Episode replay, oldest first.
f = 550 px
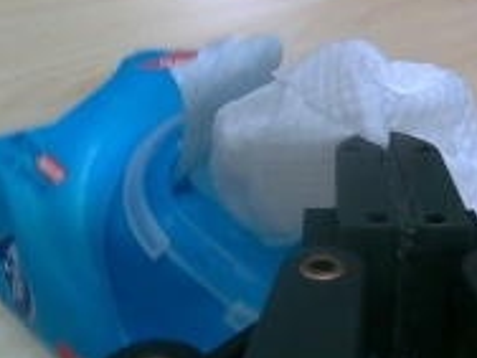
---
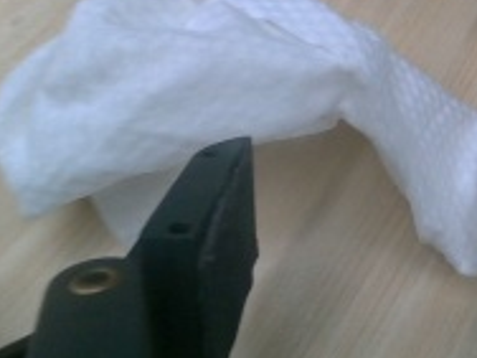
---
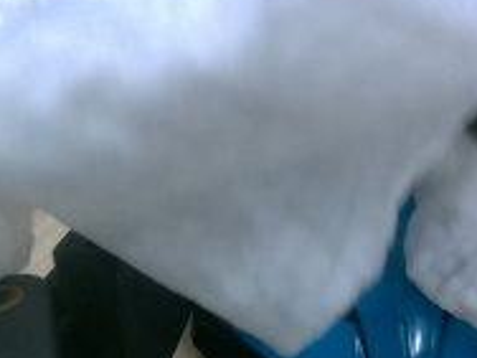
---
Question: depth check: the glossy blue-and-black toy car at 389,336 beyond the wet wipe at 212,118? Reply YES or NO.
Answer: YES

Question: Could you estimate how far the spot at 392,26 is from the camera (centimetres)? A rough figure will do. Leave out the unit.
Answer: 5

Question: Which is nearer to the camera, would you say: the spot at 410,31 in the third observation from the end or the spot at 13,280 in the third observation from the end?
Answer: spot at 13,280 in the third observation from the end

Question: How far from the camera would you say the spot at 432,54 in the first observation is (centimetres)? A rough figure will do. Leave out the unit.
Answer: 33

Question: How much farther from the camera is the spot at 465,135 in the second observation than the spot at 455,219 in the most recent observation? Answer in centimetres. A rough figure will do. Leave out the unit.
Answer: 8

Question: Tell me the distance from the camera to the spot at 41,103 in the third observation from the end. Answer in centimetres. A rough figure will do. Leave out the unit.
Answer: 30

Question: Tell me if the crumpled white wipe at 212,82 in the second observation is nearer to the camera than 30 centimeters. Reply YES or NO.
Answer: YES

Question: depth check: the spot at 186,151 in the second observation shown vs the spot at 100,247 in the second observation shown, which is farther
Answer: spot at 100,247 in the second observation shown

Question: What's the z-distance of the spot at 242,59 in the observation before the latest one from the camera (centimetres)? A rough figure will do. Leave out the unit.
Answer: 10

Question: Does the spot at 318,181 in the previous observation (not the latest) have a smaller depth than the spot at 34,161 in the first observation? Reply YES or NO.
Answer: YES

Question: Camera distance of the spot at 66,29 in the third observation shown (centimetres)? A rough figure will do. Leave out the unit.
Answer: 5

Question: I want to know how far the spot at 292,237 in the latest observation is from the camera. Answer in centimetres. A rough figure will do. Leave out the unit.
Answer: 6

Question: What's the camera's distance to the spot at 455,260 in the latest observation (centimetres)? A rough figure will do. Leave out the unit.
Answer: 6

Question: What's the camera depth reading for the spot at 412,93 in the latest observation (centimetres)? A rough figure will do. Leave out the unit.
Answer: 5

